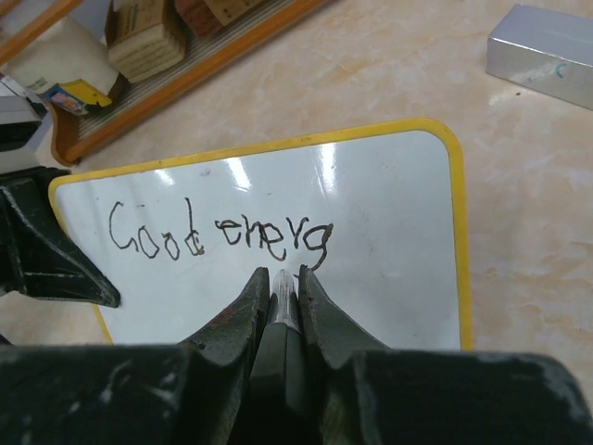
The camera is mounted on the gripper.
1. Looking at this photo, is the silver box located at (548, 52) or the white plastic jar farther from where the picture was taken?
The farther one is the white plastic jar.
